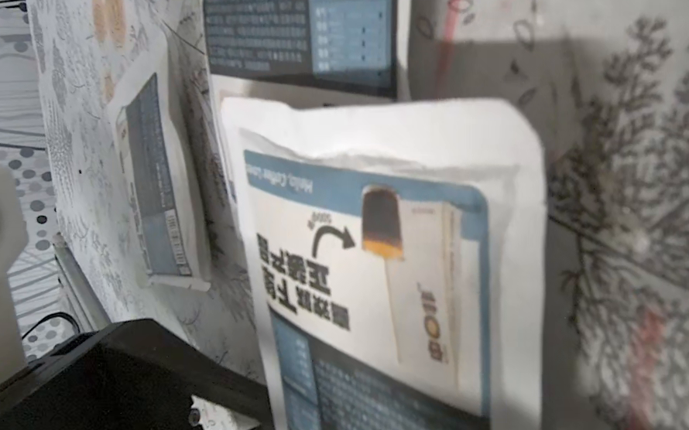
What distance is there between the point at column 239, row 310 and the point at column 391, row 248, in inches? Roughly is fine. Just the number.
5
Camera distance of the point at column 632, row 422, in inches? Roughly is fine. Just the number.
3
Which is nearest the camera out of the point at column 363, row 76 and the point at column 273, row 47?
point at column 363, row 76
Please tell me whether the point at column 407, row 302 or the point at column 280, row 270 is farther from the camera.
point at column 280, row 270
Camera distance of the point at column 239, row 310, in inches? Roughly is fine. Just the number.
9
